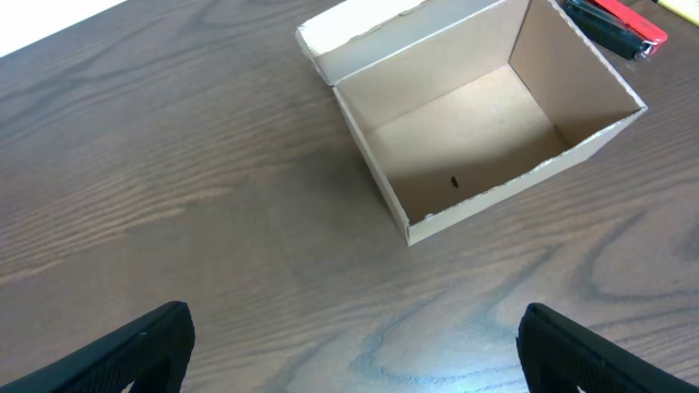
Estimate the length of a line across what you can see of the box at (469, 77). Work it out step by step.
True size: about 19.1 cm
Edge pixels: (355, 139), (571, 22)
Size in pixels = sqrt((571 - 355)^2 + (139 - 22)^2) = 246 px
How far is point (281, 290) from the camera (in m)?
0.360
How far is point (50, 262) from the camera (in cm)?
42.0
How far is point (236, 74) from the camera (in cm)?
44.5
